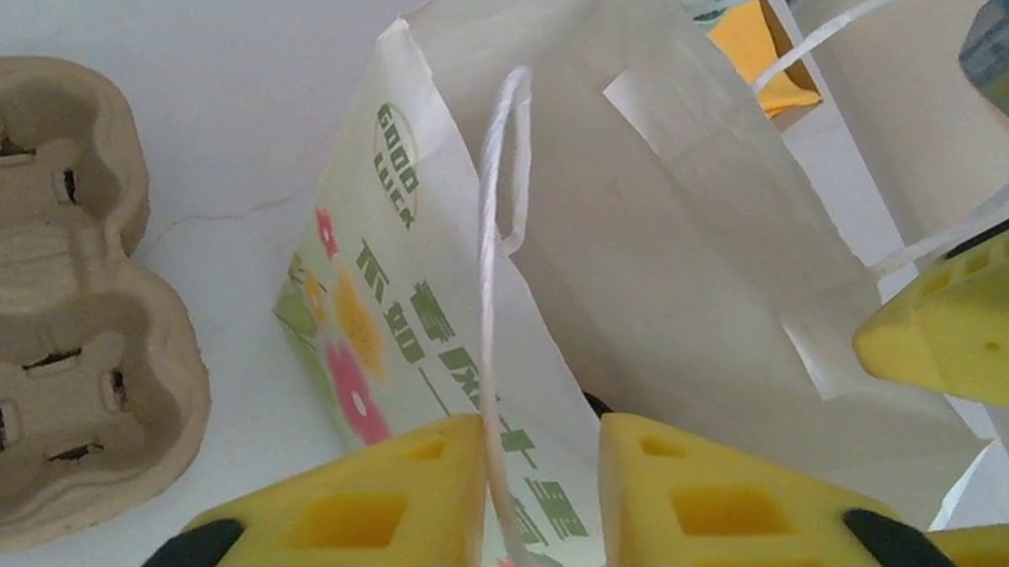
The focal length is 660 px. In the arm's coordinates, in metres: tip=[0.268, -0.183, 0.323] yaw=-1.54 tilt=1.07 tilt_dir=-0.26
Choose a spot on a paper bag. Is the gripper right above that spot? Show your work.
Paper bag: at (676, 228)
Going straight down, the gripper lands at: (256, 560)
Error right in the picture ≈ 0.121 m
Error up in the picture ≈ 0.119 m
Picture right, in the arm's axes = (cos(yaw), sin(yaw)) = (cos(-1.54), sin(-1.54)) = (0.031, -1.000)
Picture up, in the arm's axes = (-sin(yaw), cos(yaw)) = (1.000, 0.031)
Move = error right · picture right + error up · picture up = 0.121 · (0.031, -1.000) + 0.119 · (1.000, 0.031) = (0.123, -0.117) m
Goal = tip + move = (0.268, -0.183) + (0.123, -0.117) = (0.391, -0.300) m
Distance to move = √(0.123² + (-0.117)²) = 0.170 m
Lined up (within 0.02 m)? 0.170 ≥ 0.02, so no
